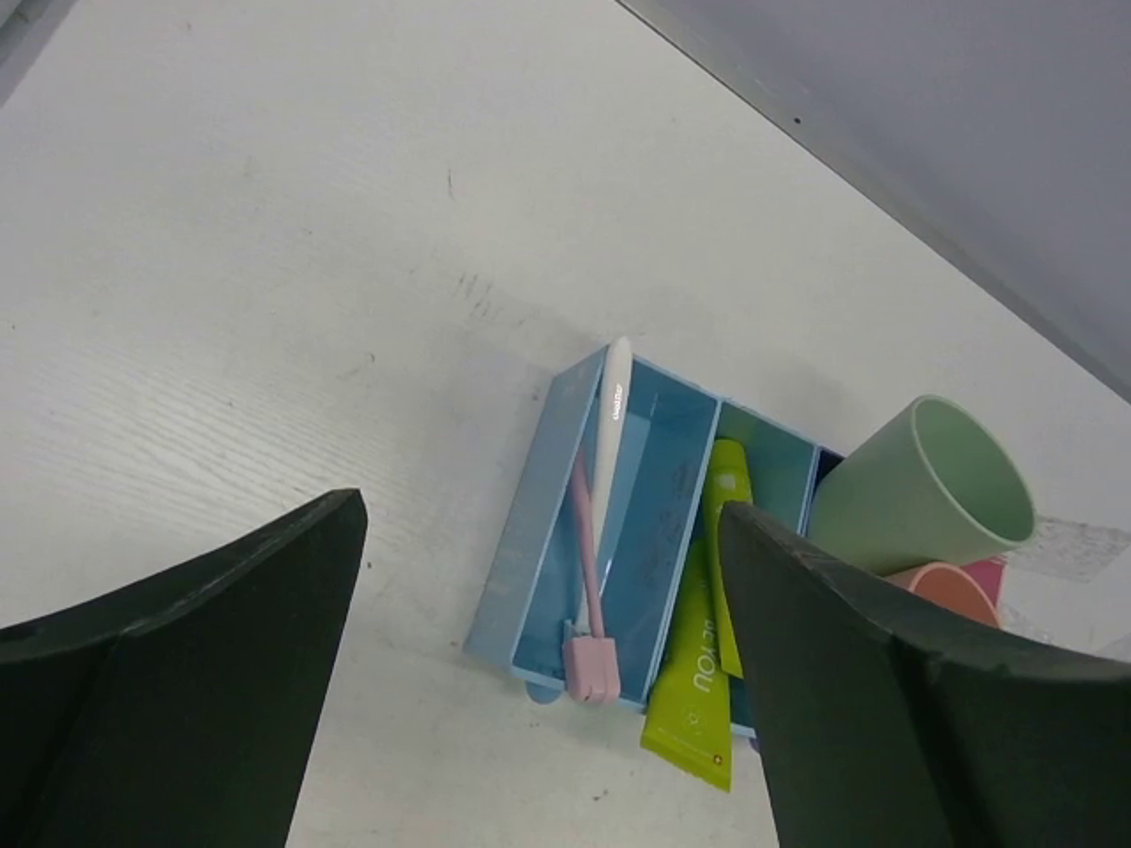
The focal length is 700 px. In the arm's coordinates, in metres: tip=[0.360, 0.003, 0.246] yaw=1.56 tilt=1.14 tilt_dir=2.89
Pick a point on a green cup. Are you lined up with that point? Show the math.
Green cup: pixel (928, 490)
Going straight down, the gripper lands at: (349, 540)
Error right in the picture ~ 0.240 m
Error up in the picture ~ 0.025 m
Picture right, in the arm's axes = (cos(yaw), sin(yaw)) = (cos(1.56), sin(1.56)) = (0.011, 1.000)
Picture up, in the arm's axes = (-sin(yaw), cos(yaw)) = (-1.000, 0.011)
Move = error right * picture right + error up * picture up = 0.240 * (0.011, 1.000) + 0.025 * (-1.000, 0.011) = (-0.022, 0.240) m
New position = tip + move = (0.360, 0.003) + (-0.022, 0.240) = (0.338, 0.243) m
Distance to move = sqrt((-0.022)**2 + 0.240**2) = 0.241 m
Lined up (within 0.02 m)? 0.241 >= 0.02, so no
